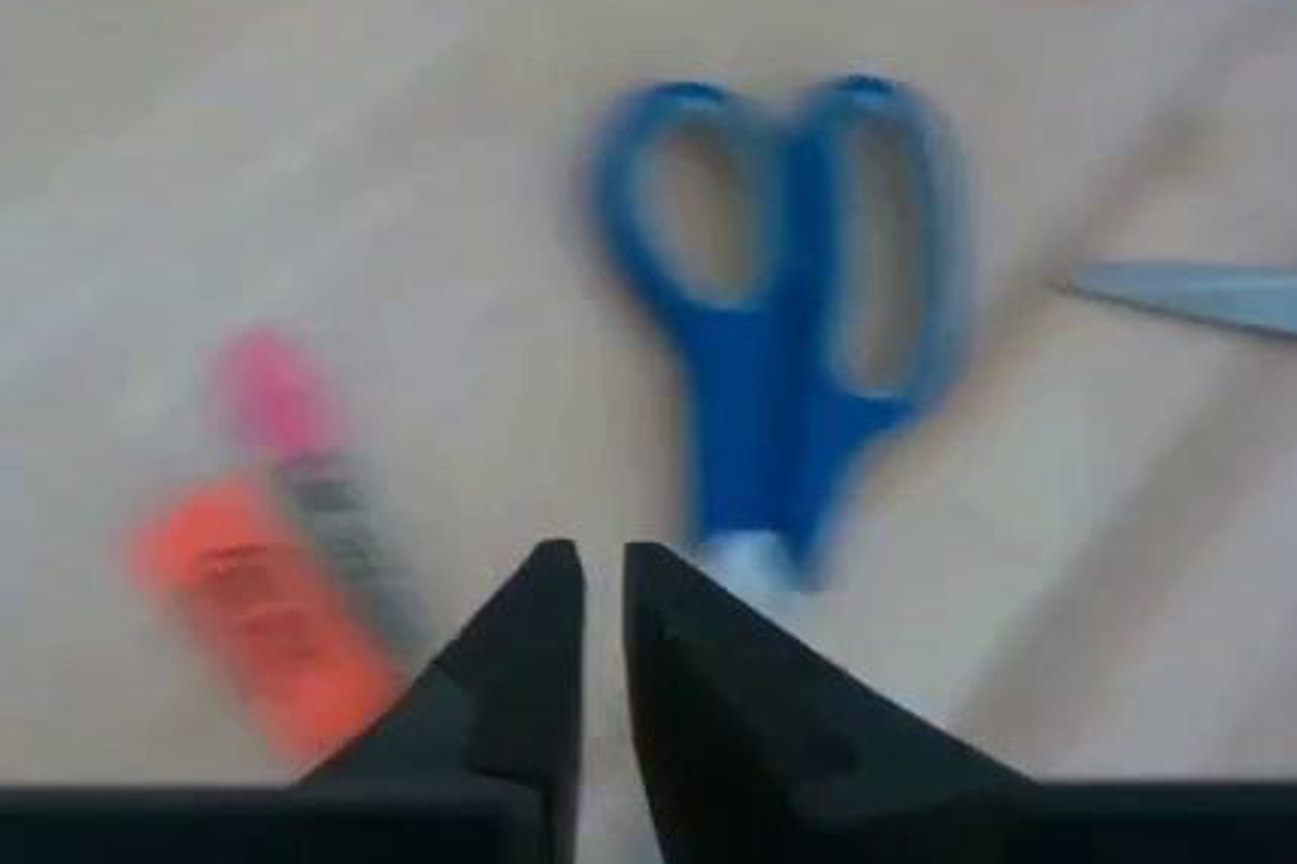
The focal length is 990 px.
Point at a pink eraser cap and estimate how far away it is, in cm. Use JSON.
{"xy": [277, 398], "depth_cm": 17.1}
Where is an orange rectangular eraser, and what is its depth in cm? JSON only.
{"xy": [222, 559], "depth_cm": 16.2}
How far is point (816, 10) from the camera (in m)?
0.208
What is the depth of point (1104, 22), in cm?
22.4
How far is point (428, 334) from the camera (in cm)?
17.9
